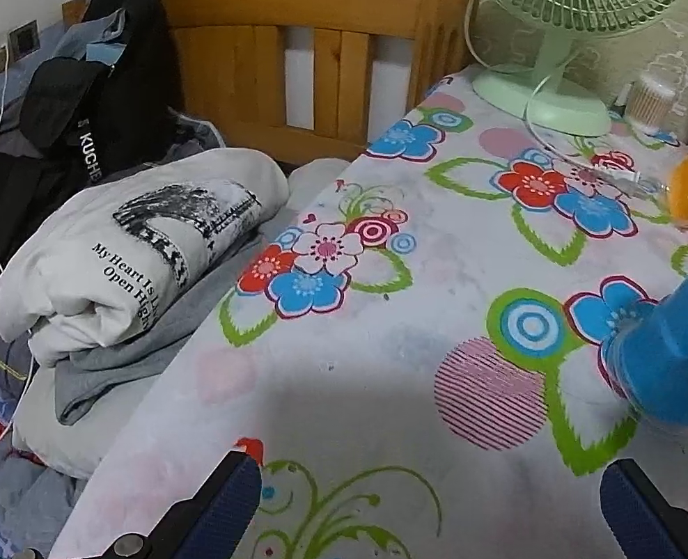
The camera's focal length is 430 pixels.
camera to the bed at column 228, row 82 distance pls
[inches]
About 28.6 inches from the camera.
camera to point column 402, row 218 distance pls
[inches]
About 10.8 inches from the camera.
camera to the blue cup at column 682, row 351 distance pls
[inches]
About 5.6 inches from the camera.
